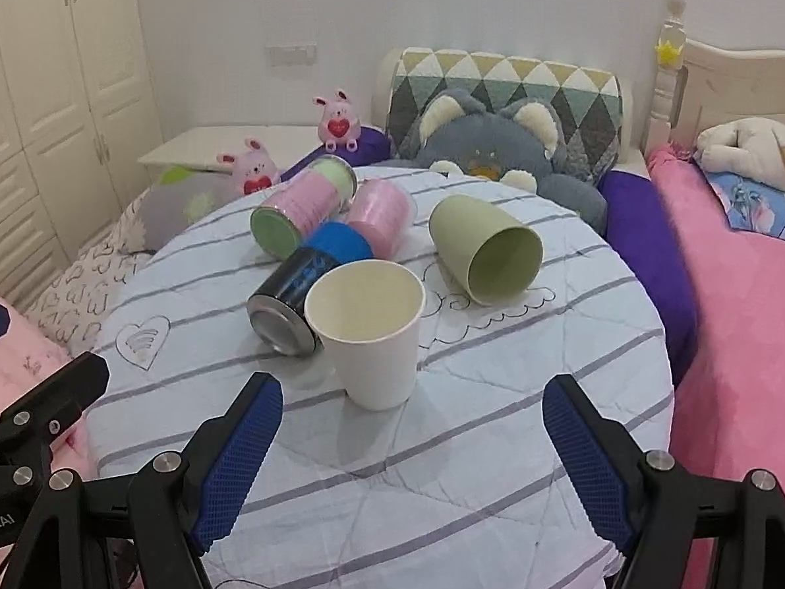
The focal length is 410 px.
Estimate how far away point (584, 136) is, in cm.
97.0
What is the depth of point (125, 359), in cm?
29.9
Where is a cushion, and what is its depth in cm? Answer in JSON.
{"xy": [584, 97], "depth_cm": 95.8}
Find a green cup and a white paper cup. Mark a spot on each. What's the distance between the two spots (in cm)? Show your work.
Green cup: pixel (475, 247), depth: about 32.0 cm
White paper cup: pixel (365, 309), depth: about 27.5 cm
Difference across the image: about 9.4 cm
Depth difference = 32.0 - 27.5 = 4.5 cm
Straight-line distance = sqrt(difference across the image^2 + depth difference^2) = sqrt(9.4^2 + 4.5^2) = 10.4 cm
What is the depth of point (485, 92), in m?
1.025
